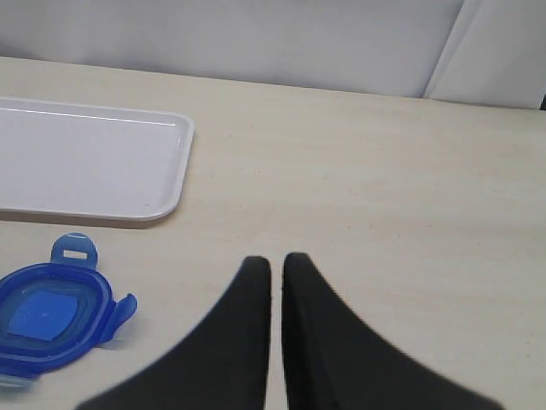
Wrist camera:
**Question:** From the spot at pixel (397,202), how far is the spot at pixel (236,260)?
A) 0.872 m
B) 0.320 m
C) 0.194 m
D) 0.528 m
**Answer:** C

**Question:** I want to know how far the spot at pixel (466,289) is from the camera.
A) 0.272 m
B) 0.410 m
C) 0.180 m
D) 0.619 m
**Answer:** B

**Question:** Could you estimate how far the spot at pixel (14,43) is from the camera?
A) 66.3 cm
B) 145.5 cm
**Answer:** A

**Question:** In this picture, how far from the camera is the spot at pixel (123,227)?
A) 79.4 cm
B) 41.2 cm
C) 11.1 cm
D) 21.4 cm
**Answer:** B

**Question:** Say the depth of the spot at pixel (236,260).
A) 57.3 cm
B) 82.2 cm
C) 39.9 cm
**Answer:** C

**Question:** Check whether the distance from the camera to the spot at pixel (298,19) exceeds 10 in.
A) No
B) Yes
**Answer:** B

